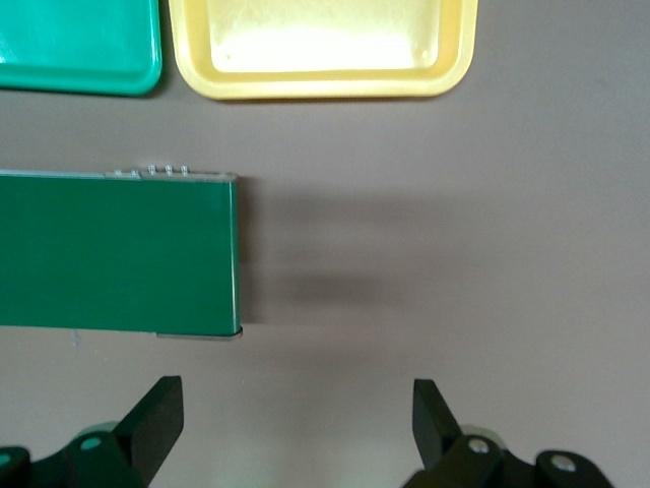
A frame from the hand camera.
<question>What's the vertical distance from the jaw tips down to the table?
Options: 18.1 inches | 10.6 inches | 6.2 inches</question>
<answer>10.6 inches</answer>
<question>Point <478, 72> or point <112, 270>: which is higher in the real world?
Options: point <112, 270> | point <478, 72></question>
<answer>point <112, 270></answer>
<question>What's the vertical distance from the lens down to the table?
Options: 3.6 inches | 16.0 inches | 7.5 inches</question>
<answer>16.0 inches</answer>
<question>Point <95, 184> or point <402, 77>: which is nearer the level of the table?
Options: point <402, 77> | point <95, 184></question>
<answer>point <402, 77></answer>
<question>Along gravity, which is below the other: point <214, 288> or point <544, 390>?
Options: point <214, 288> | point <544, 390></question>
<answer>point <544, 390></answer>
